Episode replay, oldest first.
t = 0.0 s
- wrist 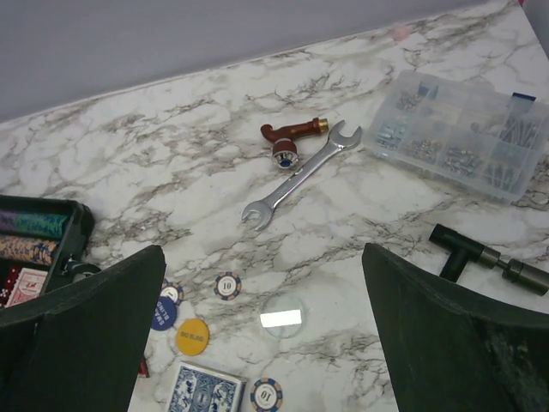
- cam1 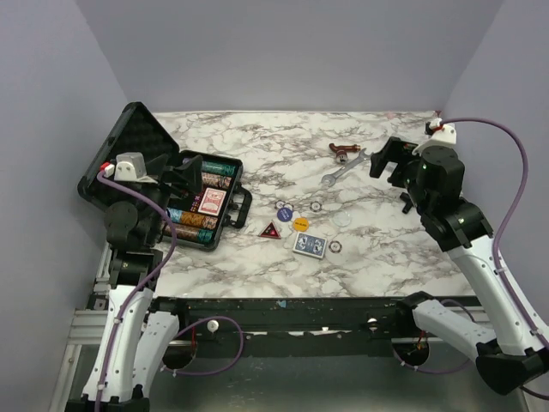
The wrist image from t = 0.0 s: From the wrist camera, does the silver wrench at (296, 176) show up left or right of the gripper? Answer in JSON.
{"answer": "right"}
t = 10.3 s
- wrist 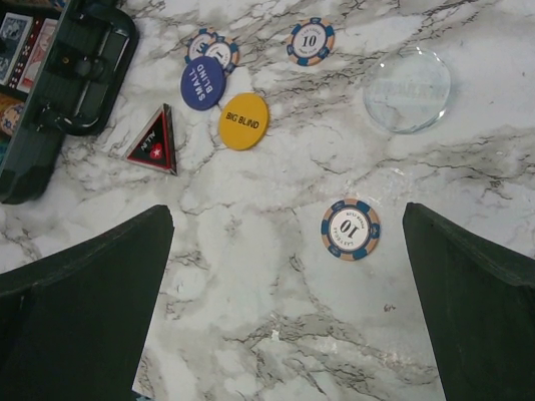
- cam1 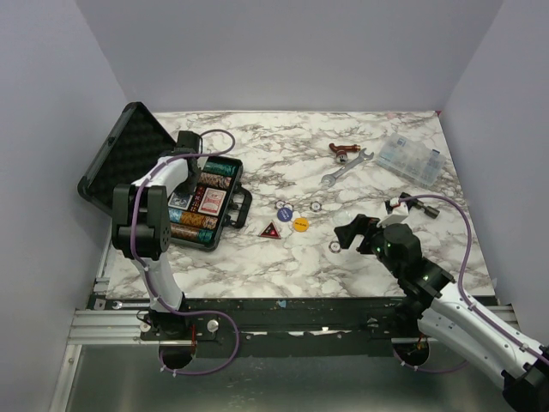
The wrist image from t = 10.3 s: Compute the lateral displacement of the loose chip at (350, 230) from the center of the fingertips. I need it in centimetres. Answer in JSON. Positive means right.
{"right_cm": 3.7}
